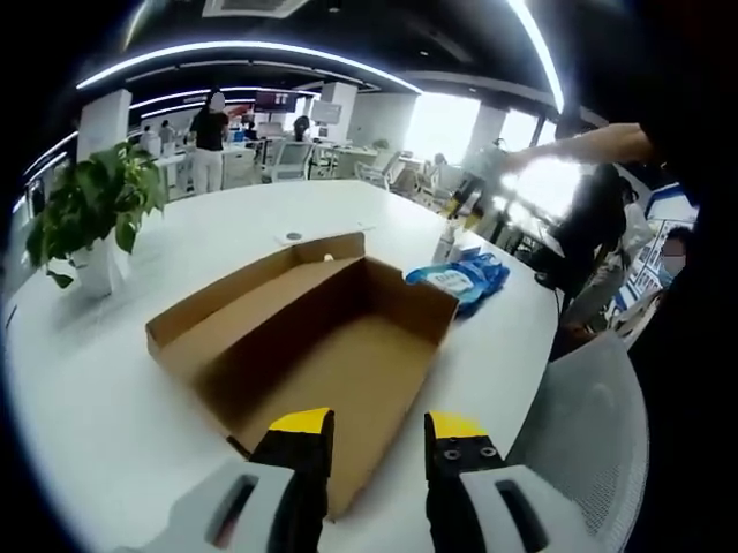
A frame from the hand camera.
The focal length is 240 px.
Of the point at (293, 150) and the brown cardboard shoe box at pixel (334, 346), the one with the larger depth is the point at (293, 150).
Of the point at (250, 387) and the point at (370, 342), the one with the larger depth is the point at (370, 342).
Of the point at (193, 415) and the point at (301, 143), the one with the larger depth is the point at (301, 143).
The distance from the point at (398, 466) to the brown cardboard shoe box at pixel (334, 346) is 17cm.
